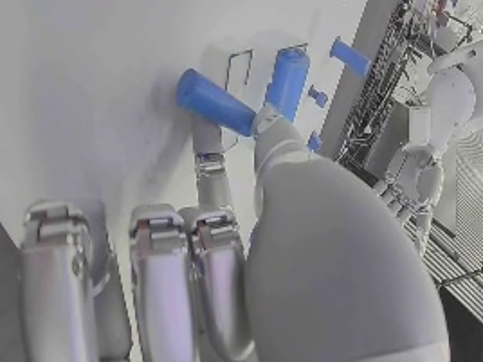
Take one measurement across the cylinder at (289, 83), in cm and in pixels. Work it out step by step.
Real size ≈ 2.3 cm
Edges: (272, 78), (303, 87)
Size in the image = √((303 − 272)² + (87 − 78)²) = 32 px
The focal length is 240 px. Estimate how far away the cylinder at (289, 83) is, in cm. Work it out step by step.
Depth = focal length × real size ÷ size in the image = 240 × 2.3 ÷ 32 = 17.2 cm
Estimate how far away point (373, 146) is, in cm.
87.5
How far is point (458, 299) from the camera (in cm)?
108.2
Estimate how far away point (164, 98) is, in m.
0.112
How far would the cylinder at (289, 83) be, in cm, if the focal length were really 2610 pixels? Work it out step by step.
Depth = focal length × real size ÷ size in the image = 2610 × 2.3 ÷ 32 = 187.6 cm
